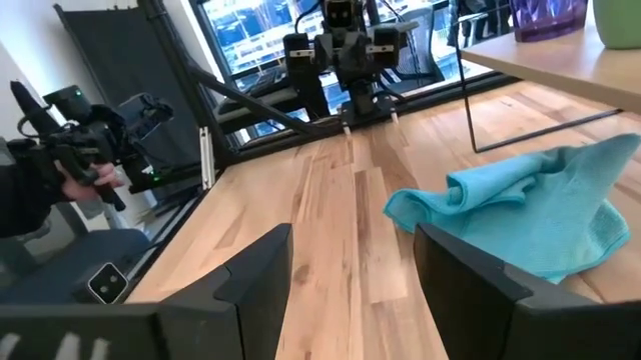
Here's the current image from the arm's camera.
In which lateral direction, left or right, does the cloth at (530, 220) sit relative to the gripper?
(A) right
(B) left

A

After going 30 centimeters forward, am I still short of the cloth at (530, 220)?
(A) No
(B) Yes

A

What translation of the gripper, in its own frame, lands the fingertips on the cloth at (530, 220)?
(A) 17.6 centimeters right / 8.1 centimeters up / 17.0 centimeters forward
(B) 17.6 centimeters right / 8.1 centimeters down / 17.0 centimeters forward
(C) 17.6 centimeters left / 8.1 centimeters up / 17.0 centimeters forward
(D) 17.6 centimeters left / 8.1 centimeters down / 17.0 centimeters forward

B

